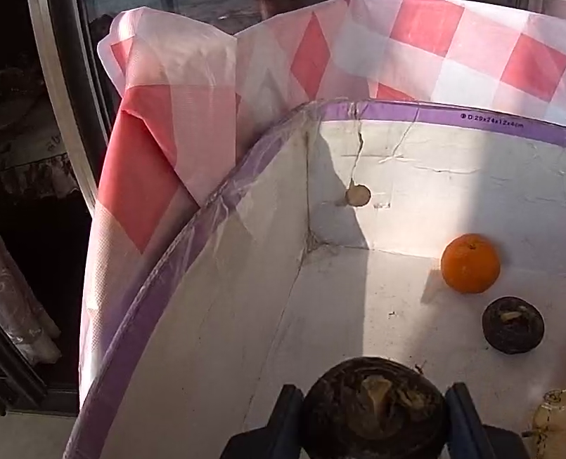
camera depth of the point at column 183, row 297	6.9in.
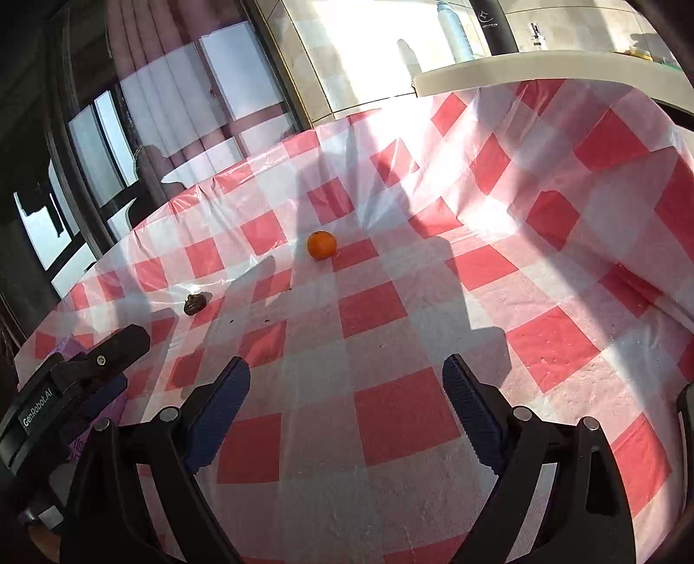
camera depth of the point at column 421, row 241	11.9in.
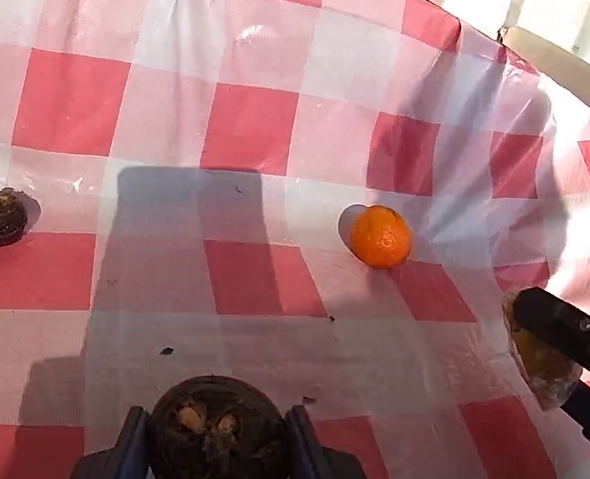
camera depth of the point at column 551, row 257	12.4in.
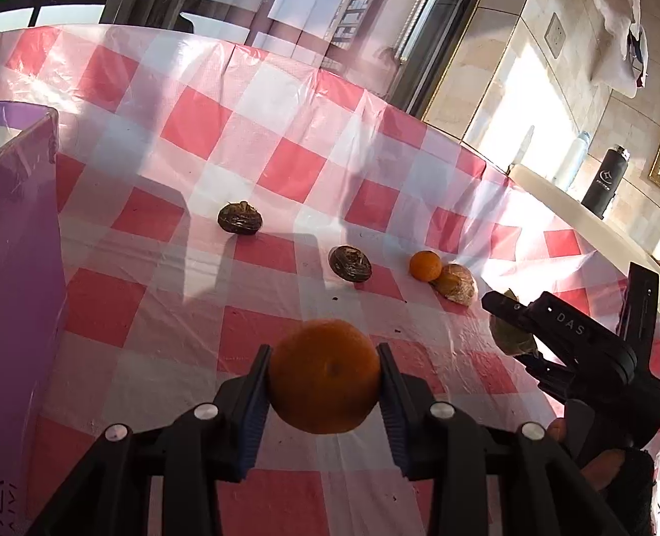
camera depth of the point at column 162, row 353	5.8in.
